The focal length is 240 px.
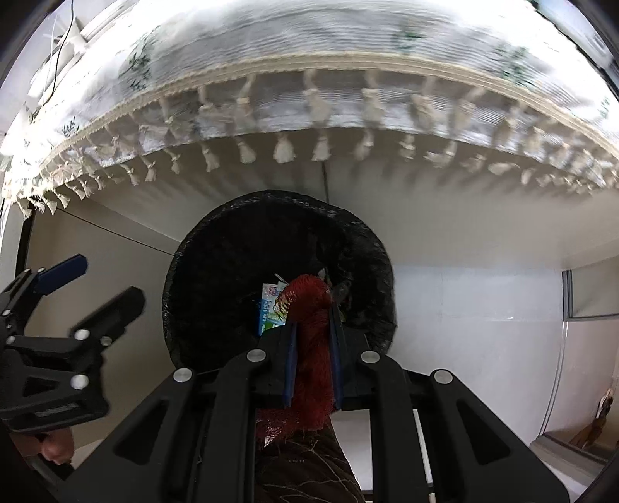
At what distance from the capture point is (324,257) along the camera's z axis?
368mm

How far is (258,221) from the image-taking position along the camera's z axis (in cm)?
31.0

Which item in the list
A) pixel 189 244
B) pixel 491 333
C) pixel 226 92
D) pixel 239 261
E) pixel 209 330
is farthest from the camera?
pixel 491 333

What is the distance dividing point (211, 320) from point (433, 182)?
0.358m

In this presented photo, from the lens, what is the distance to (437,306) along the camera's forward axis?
80.4cm

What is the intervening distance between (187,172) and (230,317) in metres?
0.248

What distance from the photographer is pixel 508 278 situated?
0.784 metres

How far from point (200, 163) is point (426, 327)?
87.7 cm

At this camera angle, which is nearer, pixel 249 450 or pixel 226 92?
pixel 249 450

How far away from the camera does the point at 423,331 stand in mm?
791

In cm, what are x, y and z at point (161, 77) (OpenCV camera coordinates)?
(-8.6, -9.8, 8.5)

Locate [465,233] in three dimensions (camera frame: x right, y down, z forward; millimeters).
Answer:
(271, -33, 370)

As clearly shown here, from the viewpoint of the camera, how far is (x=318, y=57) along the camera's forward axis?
0.085 m

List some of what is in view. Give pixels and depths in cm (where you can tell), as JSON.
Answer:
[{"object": "red mesh bag", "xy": [309, 348]}, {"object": "bin", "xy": [226, 271], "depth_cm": 34.9}]

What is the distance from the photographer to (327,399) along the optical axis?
0.100m

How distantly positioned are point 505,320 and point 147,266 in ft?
4.230

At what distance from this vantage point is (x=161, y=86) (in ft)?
0.296

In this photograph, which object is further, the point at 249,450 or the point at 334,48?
the point at 334,48
